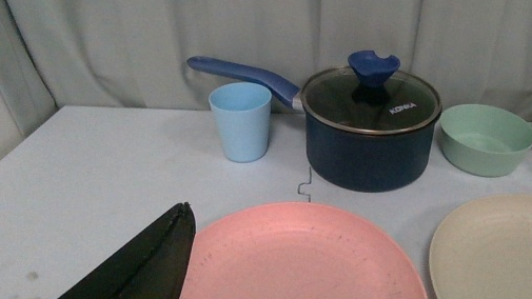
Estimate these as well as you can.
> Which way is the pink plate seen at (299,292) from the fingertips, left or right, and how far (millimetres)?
26 mm left.
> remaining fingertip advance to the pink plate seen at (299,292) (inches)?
6.8 in.
